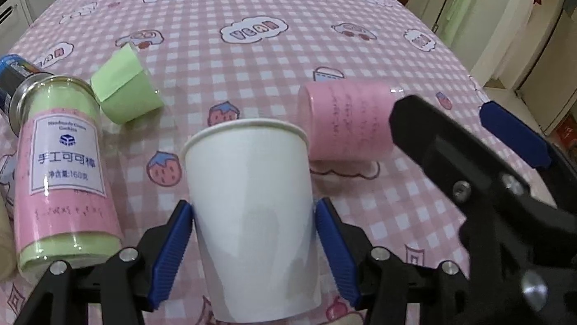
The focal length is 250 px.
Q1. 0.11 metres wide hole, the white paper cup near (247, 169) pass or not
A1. Yes.

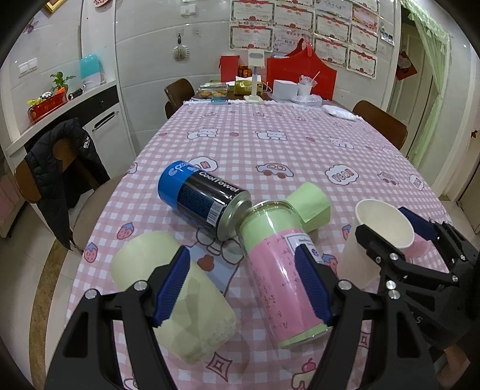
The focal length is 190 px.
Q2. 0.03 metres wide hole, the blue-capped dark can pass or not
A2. No.

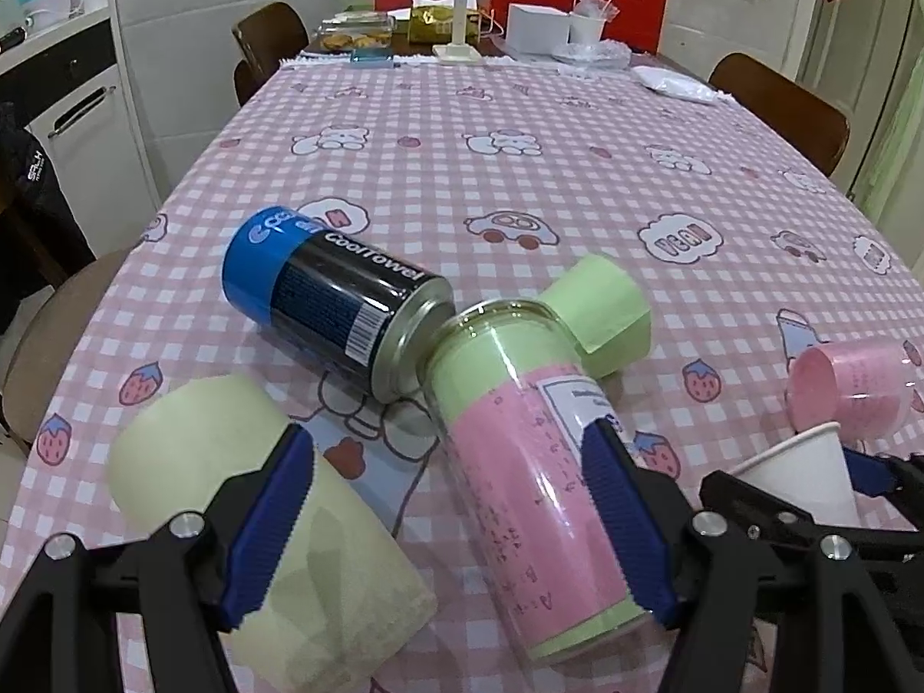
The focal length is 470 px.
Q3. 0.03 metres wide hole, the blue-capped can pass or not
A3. No.

